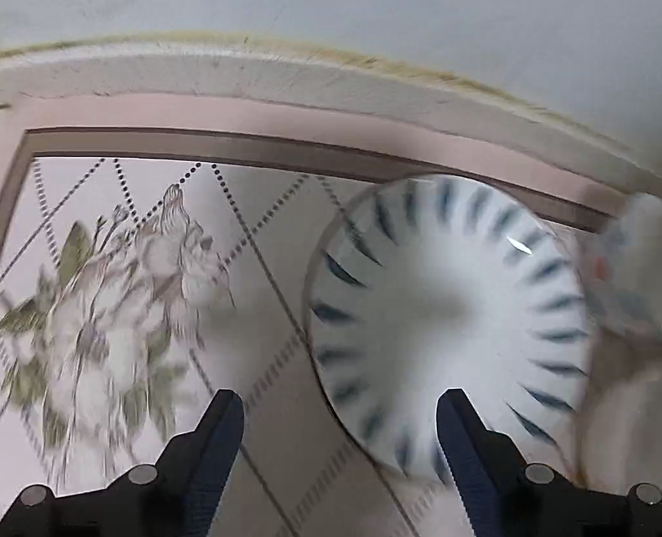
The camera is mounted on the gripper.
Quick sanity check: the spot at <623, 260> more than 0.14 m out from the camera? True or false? true
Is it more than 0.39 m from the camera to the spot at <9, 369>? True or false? false
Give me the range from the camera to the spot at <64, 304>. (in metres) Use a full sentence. The estimated depth of the spot at <64, 304> from the camera is 0.199 m.
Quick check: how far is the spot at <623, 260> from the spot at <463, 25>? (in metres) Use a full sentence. distance from the spot at <623, 260> to the spot at <463, 25> is roughly 0.188 m
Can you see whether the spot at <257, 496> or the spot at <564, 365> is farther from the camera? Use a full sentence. Ranking the spot at <257, 496> and the spot at <564, 365> by depth, the farther comes out as the spot at <564, 365>.
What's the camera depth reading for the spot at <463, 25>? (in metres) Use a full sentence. From the viewpoint of this photo, the spot at <463, 25> is 0.203 m away.
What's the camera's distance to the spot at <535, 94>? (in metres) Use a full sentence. The spot at <535, 94> lies at roughly 0.247 m from the camera.
